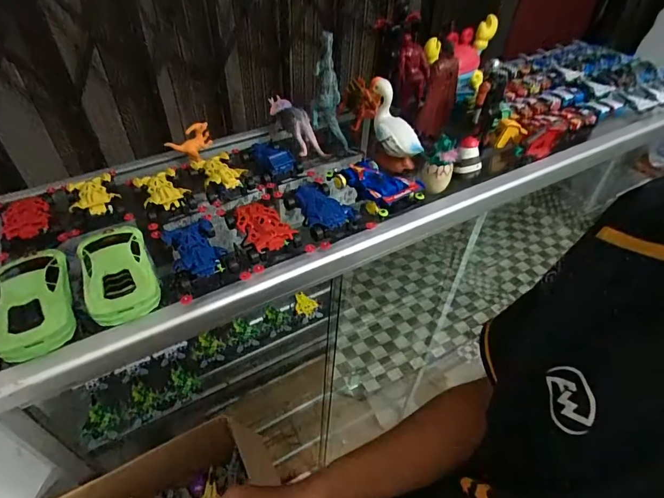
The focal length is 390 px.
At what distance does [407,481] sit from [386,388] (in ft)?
3.821

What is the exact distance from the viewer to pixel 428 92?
682 millimetres

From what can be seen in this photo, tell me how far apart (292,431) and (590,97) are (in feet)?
3.938

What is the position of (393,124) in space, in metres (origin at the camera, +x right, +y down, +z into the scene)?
(0.099, -0.206, 0.656)

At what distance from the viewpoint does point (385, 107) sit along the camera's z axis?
66.1 cm

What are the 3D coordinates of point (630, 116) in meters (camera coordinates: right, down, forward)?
(0.592, -0.266, 0.846)

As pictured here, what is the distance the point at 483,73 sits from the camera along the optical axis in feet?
2.980

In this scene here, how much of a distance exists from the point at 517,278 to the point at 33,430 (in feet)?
6.543

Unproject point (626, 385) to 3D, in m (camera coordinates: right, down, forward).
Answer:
(0.243, 0.114, 0.352)

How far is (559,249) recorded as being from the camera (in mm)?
2226

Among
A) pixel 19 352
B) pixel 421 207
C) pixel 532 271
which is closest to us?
pixel 19 352

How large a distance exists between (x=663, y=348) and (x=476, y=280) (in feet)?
5.532

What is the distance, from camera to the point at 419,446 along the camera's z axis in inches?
16.56

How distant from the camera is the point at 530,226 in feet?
7.169

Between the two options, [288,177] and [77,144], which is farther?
[77,144]

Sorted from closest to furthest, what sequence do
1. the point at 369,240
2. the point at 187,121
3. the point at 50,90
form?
the point at 369,240
the point at 50,90
the point at 187,121

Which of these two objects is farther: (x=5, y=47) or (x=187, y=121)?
(x=187, y=121)

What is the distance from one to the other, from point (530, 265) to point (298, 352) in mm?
1684

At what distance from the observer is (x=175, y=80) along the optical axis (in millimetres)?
884

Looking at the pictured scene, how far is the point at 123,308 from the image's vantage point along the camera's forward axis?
412 mm

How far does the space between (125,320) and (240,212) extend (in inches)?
8.26

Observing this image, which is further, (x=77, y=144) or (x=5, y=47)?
(x=77, y=144)

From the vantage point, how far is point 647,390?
0.345 m
